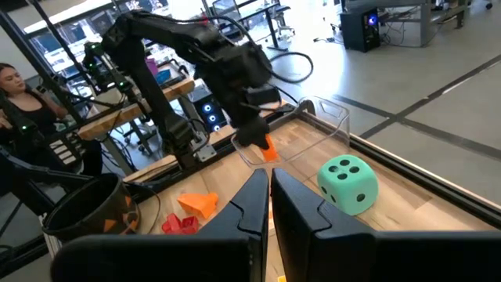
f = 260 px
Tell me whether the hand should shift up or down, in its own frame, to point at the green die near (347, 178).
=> down
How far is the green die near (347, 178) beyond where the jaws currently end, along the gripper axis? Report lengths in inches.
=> about 11.4 inches
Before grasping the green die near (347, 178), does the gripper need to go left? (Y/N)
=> N
